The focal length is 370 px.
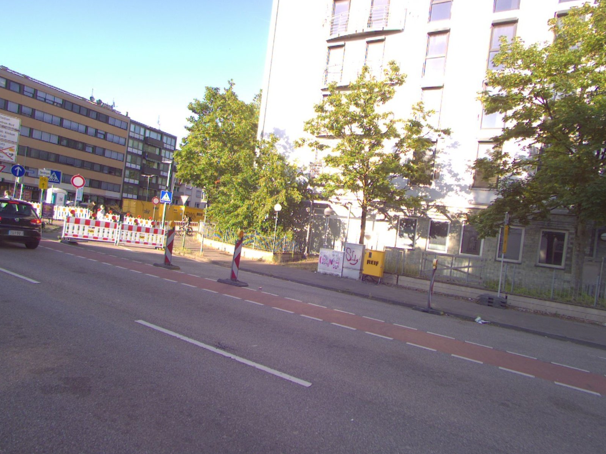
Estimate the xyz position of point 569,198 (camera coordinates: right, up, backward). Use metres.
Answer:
(8.15, 0.83, -11.66)

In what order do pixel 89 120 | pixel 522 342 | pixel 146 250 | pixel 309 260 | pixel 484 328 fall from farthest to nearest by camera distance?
1. pixel 89 120
2. pixel 309 260
3. pixel 146 250
4. pixel 484 328
5. pixel 522 342

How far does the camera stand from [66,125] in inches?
2375

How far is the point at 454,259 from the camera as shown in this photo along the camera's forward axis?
15.0 m

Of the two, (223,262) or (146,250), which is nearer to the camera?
(223,262)

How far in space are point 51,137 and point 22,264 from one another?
201ft

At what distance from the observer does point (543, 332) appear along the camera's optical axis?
954cm

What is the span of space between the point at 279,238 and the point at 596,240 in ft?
45.9

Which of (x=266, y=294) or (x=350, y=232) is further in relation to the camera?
(x=350, y=232)

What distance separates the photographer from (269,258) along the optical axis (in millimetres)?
17590

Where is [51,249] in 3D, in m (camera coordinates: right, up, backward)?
(-8.57, -0.75, -12.58)

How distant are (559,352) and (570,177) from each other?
5622mm

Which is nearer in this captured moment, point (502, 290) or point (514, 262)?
point (502, 290)

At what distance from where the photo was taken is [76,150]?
203 ft

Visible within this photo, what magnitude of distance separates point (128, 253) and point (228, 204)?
8.48 meters

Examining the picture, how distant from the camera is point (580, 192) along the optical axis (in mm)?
11049

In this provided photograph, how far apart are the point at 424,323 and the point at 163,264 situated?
8761 millimetres

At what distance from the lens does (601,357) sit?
7.81 m

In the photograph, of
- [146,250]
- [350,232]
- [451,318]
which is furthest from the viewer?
[350,232]

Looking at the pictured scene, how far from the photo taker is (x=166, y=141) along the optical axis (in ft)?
257

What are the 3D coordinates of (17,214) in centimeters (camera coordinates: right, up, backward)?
(-856, 36, -1109)

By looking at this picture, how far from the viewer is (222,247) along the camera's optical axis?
20789mm

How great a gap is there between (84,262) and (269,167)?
1103 centimetres
